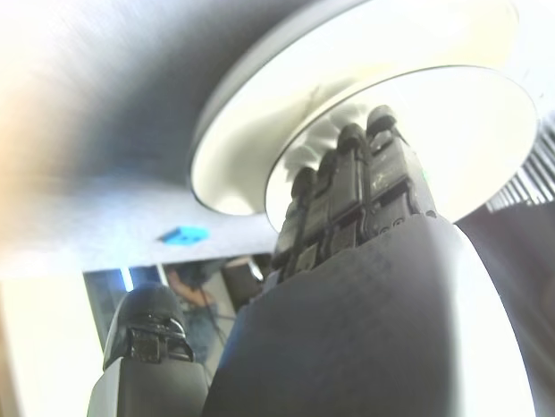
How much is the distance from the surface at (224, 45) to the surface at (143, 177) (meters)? 0.097 metres
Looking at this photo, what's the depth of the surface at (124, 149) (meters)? 0.153 metres
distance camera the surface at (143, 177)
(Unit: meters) 0.183 metres
